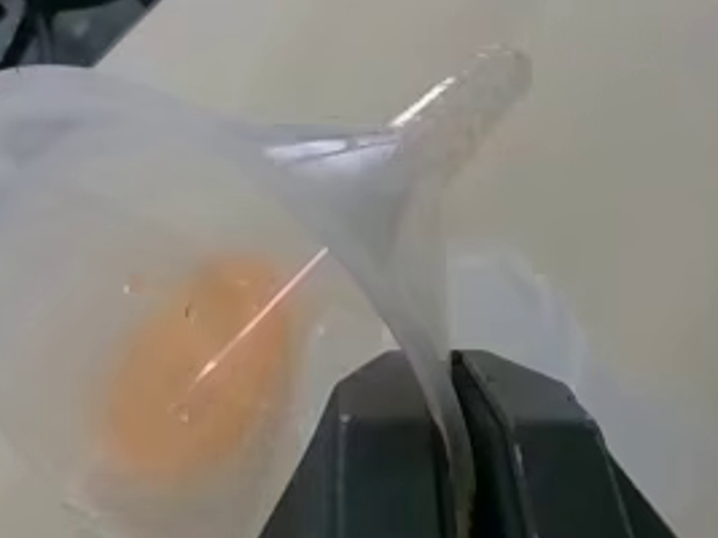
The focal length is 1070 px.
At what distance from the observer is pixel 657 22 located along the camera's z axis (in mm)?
383

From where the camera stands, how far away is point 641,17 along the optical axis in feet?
1.279

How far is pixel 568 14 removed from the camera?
1.362 feet

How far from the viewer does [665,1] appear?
387 millimetres

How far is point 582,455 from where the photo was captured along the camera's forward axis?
7.4 centimetres

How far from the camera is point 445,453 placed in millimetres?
75
